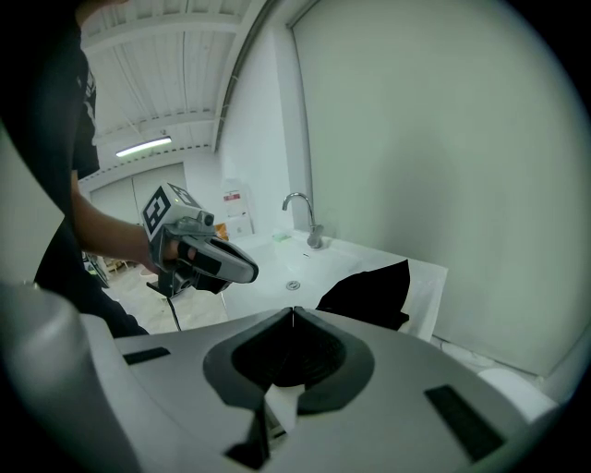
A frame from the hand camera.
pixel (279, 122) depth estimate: 69.1 centimeters
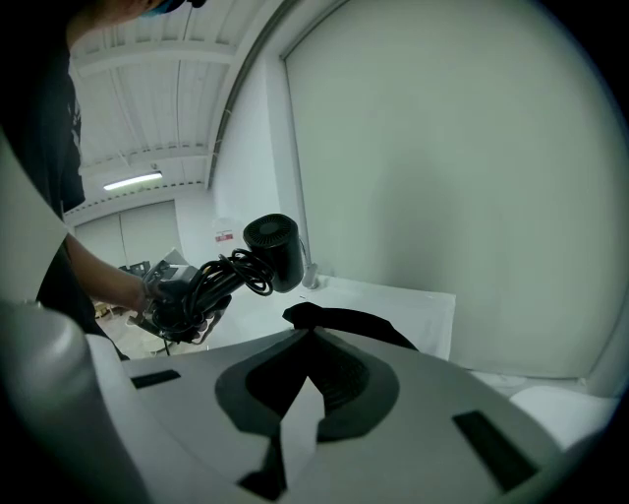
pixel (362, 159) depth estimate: 53.2 centimeters
